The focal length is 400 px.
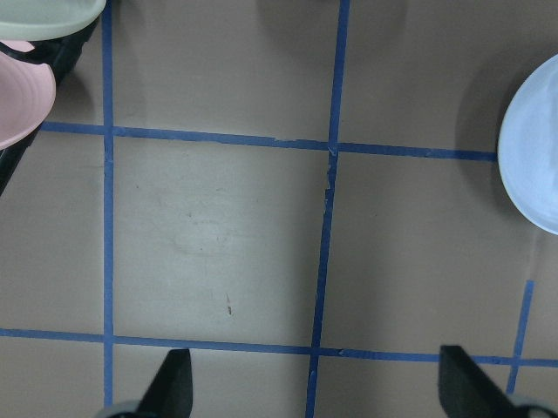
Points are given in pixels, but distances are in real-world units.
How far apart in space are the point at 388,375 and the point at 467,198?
0.754ft

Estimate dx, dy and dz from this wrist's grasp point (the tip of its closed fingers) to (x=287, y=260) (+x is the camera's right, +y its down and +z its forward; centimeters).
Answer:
(-0.6, 0.0, 29.8)

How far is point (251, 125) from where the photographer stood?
0.431m

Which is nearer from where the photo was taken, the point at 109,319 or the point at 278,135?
the point at 278,135

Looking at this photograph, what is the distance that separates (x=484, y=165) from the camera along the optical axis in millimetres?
443

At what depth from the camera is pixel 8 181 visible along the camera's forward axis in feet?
1.434

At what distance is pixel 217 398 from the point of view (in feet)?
1.601

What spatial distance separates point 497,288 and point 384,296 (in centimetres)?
13.1

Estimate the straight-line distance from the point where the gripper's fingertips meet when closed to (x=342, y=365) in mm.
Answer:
352

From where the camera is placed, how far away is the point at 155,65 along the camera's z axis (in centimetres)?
41.8

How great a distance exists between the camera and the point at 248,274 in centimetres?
46.1

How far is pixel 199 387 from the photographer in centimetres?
48.5

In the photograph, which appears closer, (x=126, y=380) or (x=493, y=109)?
(x=493, y=109)

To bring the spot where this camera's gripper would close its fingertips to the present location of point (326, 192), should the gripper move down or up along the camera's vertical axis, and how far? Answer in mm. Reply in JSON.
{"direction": "up", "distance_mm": 77}

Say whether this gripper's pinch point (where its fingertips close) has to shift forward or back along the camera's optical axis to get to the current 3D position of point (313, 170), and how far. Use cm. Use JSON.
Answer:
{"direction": "forward", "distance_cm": 28.0}

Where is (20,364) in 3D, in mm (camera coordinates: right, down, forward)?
(-309, 182, 476)

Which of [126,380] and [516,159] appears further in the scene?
[126,380]

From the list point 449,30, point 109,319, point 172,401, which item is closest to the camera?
point 172,401

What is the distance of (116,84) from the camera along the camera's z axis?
0.421 meters

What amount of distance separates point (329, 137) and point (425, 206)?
0.133 metres

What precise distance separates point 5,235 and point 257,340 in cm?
30.6

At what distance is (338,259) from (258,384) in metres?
0.181

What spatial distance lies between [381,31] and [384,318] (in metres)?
0.316

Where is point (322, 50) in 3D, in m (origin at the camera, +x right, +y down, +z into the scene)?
(0.042, -0.166, 0.418)

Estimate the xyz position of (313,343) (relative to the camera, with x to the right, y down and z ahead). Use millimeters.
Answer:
(38, 157, 477)

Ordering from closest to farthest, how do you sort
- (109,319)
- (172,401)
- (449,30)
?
(172,401)
(449,30)
(109,319)

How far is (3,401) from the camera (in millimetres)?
485
